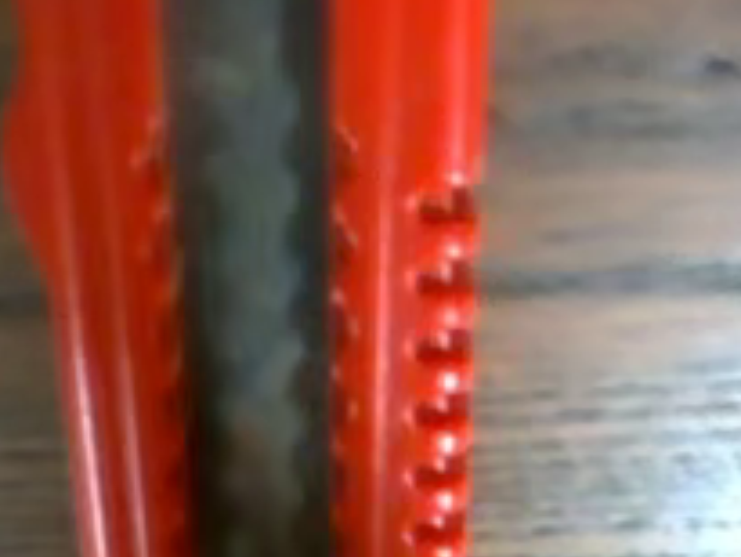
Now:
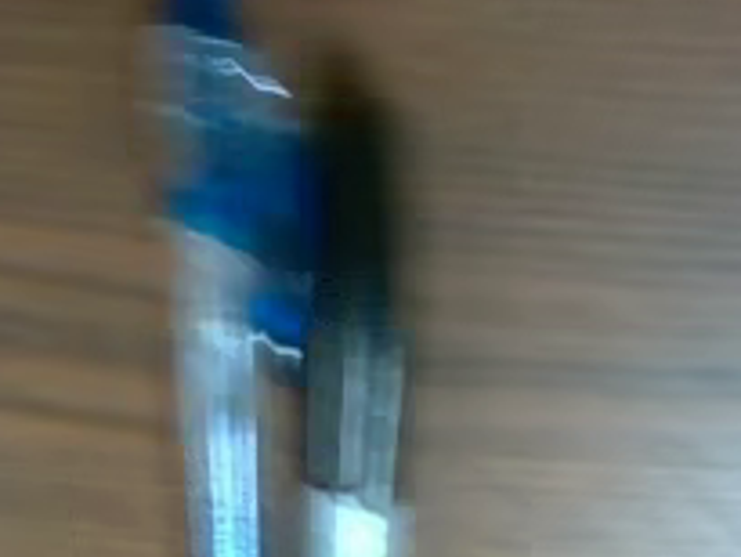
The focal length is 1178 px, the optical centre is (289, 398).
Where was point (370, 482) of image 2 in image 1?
out of view
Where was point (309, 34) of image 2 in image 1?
out of view
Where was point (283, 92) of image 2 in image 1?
out of view
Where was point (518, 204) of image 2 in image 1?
out of view
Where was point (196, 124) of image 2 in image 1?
out of view
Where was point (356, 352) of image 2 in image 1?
out of view
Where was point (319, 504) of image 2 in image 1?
out of view
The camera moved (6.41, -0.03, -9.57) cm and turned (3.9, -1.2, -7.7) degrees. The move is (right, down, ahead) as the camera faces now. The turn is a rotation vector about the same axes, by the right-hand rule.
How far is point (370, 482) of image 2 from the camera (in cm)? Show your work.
Match in image 1: out of view, so can't triangulate
Depth by eye: about 16.3 cm
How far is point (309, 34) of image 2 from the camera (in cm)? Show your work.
Match in image 1: out of view, so can't triangulate
Depth by eye: about 14.7 cm
